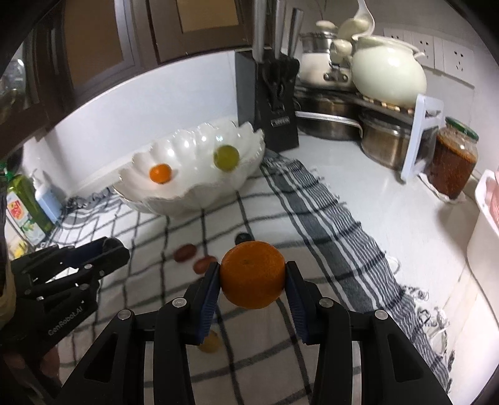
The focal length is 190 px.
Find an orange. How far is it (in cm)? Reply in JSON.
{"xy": [252, 276], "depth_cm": 10.5}
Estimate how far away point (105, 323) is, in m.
0.161
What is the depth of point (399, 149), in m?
0.276
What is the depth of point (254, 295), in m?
0.104
